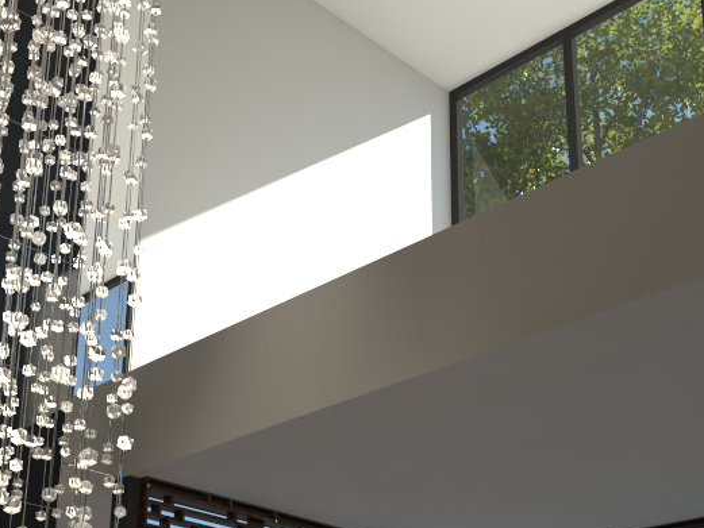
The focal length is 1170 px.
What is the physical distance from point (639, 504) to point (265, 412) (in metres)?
1.92

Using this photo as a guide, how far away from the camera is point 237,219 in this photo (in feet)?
19.8

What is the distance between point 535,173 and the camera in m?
7.10

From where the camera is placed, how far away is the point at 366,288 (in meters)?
4.23

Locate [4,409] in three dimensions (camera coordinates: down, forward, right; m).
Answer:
(0.34, 2.73, -0.83)

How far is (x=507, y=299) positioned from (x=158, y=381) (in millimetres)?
1866

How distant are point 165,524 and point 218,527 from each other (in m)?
0.39

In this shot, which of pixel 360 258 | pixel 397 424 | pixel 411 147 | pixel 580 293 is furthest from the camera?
pixel 411 147

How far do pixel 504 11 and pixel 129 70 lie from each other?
96.3 inches

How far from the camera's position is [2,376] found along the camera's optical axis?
318cm

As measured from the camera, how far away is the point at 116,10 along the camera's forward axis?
12.5 ft

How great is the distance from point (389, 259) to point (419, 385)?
49 cm

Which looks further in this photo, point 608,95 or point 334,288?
point 608,95

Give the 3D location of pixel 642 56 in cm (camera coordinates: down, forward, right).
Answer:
(-112, 684, 161)

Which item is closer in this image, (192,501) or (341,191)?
(192,501)

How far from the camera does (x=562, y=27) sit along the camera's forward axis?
288 inches

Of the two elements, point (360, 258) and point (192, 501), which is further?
point (360, 258)

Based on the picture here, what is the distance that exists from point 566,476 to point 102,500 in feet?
6.49

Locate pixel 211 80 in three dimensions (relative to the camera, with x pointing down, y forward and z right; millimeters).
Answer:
(-922, 6230, -727)

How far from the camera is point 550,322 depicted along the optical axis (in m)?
3.58

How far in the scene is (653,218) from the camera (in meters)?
3.45

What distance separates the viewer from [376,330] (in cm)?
412

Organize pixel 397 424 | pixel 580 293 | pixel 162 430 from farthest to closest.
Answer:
1. pixel 162 430
2. pixel 397 424
3. pixel 580 293
